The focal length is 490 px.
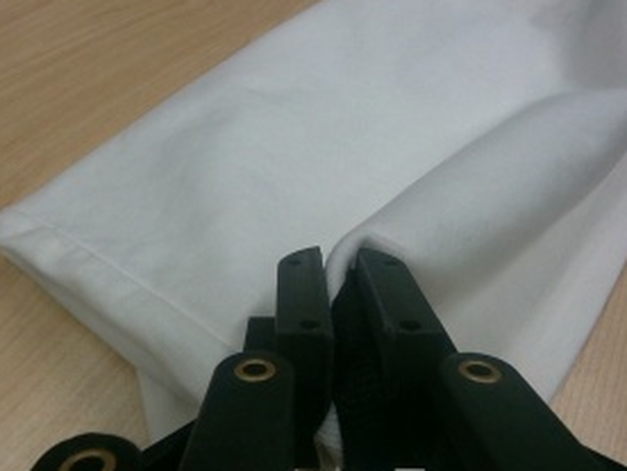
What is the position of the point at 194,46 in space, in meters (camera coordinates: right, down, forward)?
(-0.069, -0.108, 0.283)

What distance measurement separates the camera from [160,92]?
0.823ft

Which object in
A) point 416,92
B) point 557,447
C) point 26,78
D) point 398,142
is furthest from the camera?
point 26,78

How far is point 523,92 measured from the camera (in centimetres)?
23.8

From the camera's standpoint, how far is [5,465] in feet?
0.428

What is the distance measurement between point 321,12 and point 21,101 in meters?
0.161

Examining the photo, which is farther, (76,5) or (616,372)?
(76,5)

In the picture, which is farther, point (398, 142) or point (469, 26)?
point (469, 26)

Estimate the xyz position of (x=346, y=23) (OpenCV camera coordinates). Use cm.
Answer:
(1.7, -11.0, 26.1)

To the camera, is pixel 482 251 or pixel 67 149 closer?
pixel 482 251

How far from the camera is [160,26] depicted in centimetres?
29.8

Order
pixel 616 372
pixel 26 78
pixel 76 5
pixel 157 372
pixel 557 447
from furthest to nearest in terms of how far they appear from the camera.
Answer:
pixel 76 5, pixel 26 78, pixel 616 372, pixel 157 372, pixel 557 447

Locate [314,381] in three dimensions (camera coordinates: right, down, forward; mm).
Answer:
(0, 23, 76)

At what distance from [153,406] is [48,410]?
0.116ft

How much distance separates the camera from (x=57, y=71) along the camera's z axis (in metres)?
0.260

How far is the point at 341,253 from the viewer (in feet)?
0.370

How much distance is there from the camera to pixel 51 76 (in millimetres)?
257

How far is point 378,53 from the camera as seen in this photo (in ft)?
0.818

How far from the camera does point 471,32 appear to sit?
266 mm

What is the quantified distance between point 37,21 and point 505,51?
27.2cm

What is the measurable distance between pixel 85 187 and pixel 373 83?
5.35 inches

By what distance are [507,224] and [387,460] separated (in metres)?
0.095

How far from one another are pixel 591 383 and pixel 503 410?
0.393 ft
